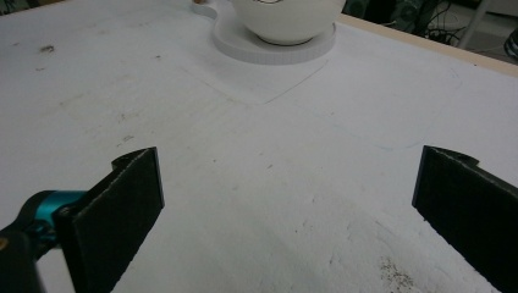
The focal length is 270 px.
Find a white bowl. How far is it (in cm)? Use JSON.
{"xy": [286, 21], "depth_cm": 27.3}
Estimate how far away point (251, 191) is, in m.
0.191
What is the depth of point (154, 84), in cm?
28.7
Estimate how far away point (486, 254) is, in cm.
6.7
